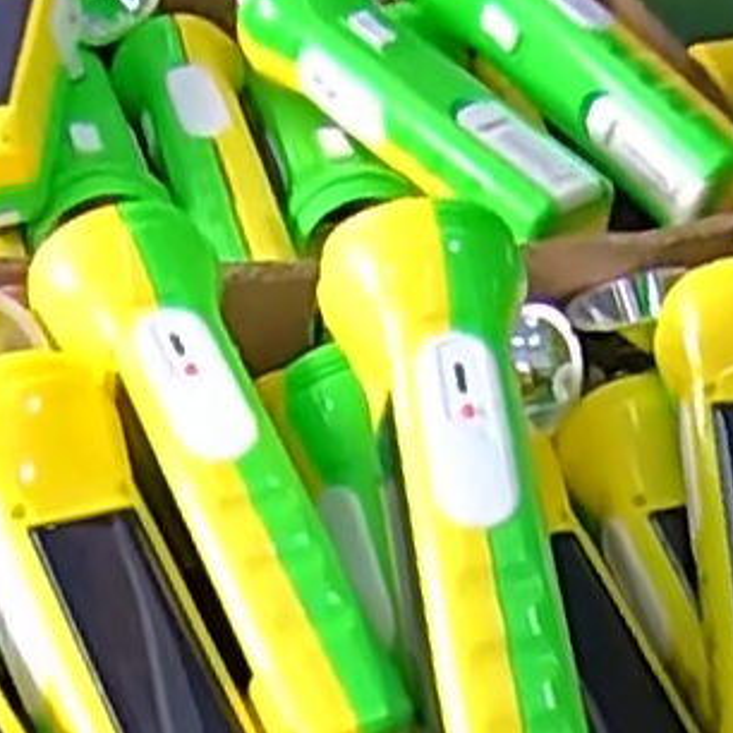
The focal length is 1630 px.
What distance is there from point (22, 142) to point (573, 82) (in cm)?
20.3

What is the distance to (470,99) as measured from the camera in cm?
58.1

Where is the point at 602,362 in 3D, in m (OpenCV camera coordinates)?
(0.076, -0.001, 0.519)

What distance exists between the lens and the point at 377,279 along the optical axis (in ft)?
1.29

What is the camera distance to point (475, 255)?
0.40 metres

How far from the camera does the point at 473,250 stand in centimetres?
40.3

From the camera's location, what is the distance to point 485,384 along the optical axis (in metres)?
0.39

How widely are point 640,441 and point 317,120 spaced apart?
0.672 feet

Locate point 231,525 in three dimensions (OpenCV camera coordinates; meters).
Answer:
(-0.033, 0.038, 0.396)

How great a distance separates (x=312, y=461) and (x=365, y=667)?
74mm

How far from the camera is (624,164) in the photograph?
0.59 m

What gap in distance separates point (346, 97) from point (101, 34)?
0.12m

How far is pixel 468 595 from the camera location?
1.186 feet

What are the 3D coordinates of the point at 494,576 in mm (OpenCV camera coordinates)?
(29, 47, 363)

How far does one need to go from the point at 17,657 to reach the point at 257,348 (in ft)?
0.50

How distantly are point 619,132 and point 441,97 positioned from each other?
0.07 meters

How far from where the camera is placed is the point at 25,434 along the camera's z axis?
1.355 feet

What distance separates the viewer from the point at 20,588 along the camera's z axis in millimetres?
393
